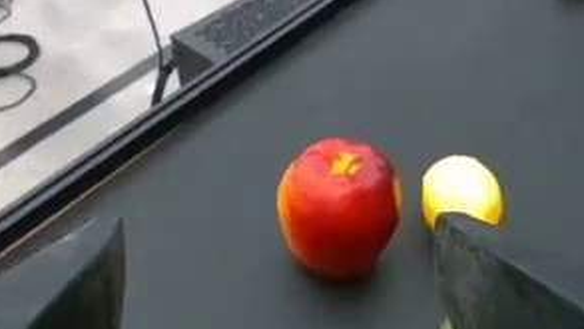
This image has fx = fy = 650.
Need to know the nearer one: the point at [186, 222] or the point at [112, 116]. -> The point at [186, 222].
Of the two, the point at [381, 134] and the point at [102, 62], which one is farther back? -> The point at [102, 62].
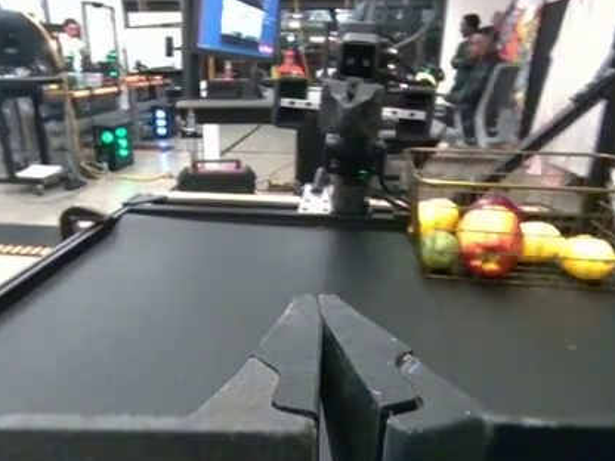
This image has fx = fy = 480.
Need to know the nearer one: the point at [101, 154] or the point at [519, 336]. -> The point at [519, 336].
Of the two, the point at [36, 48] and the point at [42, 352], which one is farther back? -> The point at [36, 48].
